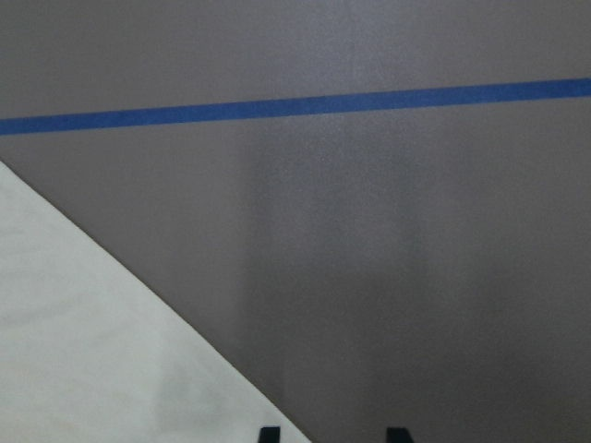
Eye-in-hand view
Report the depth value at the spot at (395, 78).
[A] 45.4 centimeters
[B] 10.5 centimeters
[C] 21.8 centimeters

[C] 21.8 centimeters

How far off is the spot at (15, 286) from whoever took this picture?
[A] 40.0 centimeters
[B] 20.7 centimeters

[B] 20.7 centimeters

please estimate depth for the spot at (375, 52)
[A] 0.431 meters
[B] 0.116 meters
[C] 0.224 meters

[C] 0.224 meters

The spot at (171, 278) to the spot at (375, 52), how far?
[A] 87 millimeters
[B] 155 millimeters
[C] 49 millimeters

[B] 155 millimeters

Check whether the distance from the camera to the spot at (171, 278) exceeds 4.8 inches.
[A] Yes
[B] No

[A] Yes

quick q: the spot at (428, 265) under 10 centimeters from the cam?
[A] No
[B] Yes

[A] No

